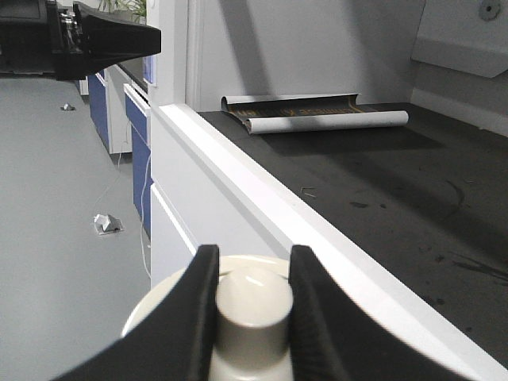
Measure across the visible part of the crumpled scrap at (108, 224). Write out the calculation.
Physical size ~ 12.9 cm
Endpoints: (94, 224), (121, 224)
Apparent size = 121 - 94 = 27 px
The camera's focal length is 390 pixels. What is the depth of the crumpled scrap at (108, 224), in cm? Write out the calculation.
Distance from the camera = focal length * physical size / apparent size = 390 * 12.9 / 27 = 186.3 cm
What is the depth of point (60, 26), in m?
0.264
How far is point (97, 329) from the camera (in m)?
1.374
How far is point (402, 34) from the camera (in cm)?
112.2
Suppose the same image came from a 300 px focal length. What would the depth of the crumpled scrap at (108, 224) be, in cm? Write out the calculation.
Distance from the camera = focal length * physical size / apparent size = 300 * 12.9 / 27 = 143.3 cm
